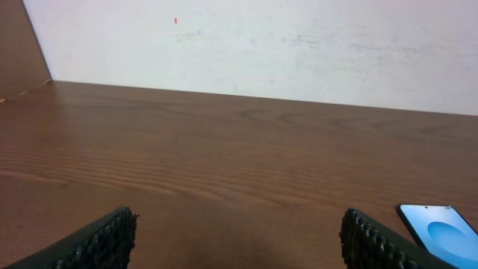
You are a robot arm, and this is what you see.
Pointing the fingers straight at the phone at (441,230) calls for a shift of 0.242 m right and 0.159 m down.
For the fingertips to be even with the phone at (441,230), the arm must advance 0.139 m.
